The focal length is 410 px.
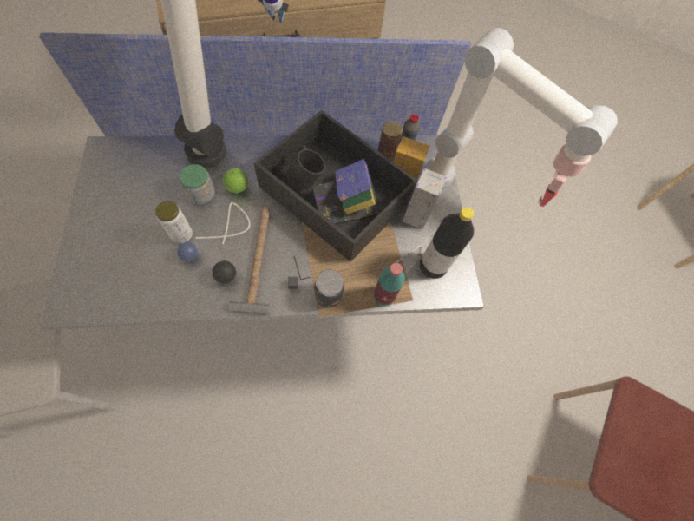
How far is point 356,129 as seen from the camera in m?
1.571

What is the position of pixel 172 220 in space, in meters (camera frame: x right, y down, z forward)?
(-0.477, -0.110, 1.110)

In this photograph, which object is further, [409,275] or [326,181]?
[326,181]

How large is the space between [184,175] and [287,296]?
0.476 meters

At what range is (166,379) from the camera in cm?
177.9

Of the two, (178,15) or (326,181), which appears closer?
(178,15)

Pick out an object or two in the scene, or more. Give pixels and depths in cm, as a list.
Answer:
- jar (196, 184): 120.7 cm
- bottle (411, 128): 136.6 cm
- ball (224, 272): 113.0 cm
- hammer (255, 272): 117.7 cm

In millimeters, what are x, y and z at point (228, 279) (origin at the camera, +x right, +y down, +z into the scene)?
(-332, 52, 1142)

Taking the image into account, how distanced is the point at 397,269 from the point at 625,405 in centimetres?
104.8

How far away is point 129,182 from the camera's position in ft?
4.275

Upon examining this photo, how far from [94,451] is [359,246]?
1.406 m

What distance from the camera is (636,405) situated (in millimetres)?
1419

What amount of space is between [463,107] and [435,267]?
0.443 metres

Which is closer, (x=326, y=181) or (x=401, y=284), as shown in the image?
(x=401, y=284)

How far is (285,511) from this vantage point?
63.19 inches

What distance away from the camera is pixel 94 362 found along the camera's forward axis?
1787 mm

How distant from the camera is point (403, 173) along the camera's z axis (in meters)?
1.247

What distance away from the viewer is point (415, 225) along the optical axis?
130.1 cm
